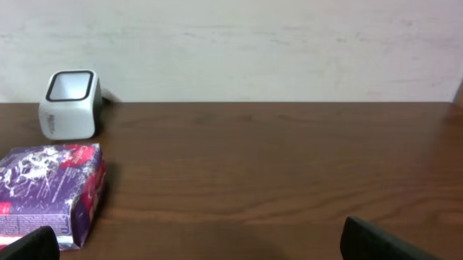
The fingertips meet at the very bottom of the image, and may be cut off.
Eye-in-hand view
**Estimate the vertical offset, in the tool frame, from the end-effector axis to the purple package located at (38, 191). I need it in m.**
The gripper's vertical error to the purple package located at (38, 191), expressed in its own frame, is 0.087 meters down.

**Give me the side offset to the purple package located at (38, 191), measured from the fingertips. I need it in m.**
My estimate is 0.156 meters to the left.

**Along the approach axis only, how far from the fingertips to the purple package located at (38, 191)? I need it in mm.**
The purple package located at (38, 191) is 163 millimeters ahead.

